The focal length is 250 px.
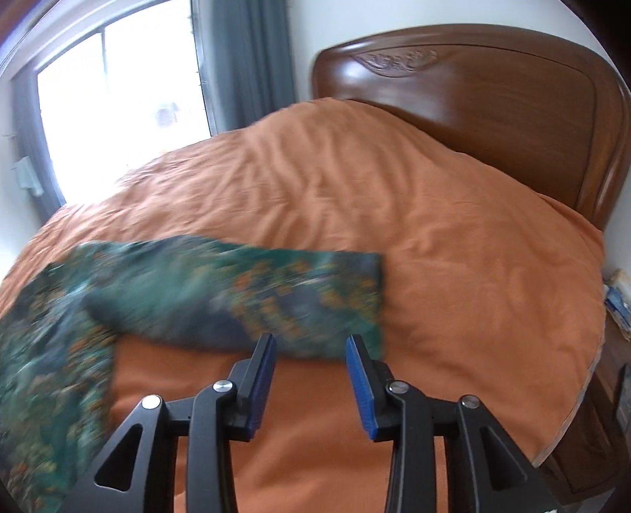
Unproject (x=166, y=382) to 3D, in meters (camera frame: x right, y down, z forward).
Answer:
(-0.152, 0.125, 0.192)

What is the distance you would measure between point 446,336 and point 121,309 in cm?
38.4

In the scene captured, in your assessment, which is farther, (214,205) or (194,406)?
(214,205)

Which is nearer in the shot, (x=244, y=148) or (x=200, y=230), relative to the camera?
(x=200, y=230)

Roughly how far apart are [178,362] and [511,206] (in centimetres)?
56.8

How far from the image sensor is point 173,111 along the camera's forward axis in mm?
2067

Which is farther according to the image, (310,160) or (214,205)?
(310,160)

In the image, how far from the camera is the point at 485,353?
0.603 ft

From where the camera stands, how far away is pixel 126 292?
0.859 feet

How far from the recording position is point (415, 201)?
393 mm

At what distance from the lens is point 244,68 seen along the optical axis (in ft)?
5.73

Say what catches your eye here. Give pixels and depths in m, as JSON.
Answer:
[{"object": "headboard", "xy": [475, 98], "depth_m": 0.541}]

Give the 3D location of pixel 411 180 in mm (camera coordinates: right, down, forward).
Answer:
(188, -152, 445)

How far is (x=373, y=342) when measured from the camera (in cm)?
20.9

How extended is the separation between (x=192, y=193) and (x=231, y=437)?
2.124 feet

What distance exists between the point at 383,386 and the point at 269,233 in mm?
338

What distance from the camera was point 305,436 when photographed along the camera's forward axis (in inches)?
6.07

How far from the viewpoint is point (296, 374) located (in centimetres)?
20.4
